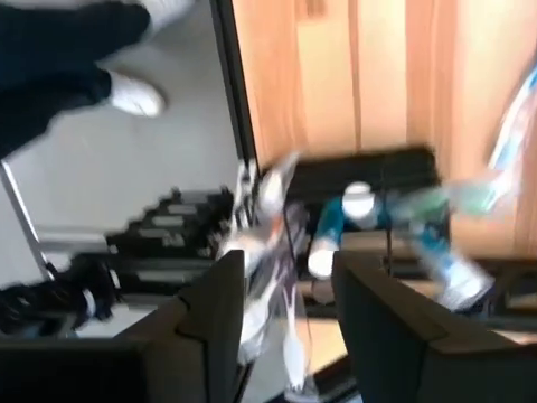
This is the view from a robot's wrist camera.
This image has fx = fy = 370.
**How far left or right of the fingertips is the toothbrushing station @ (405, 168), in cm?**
right 12.3

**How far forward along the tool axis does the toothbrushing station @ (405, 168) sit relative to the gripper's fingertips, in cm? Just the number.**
21.5

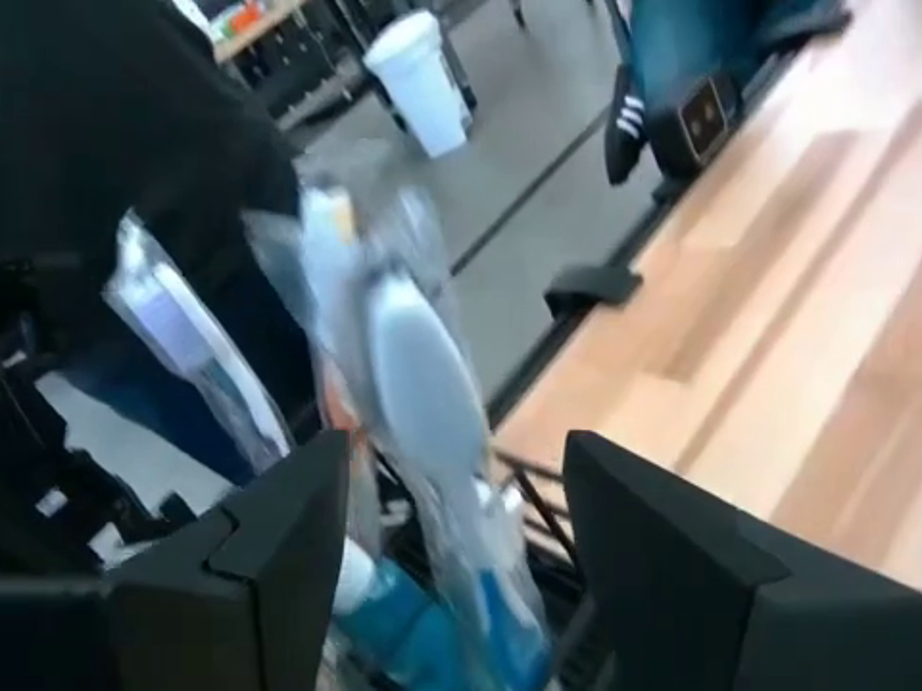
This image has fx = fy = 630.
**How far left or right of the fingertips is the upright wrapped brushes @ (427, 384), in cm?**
left 0.3

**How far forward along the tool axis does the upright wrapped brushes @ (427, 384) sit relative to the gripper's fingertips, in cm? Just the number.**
4.8

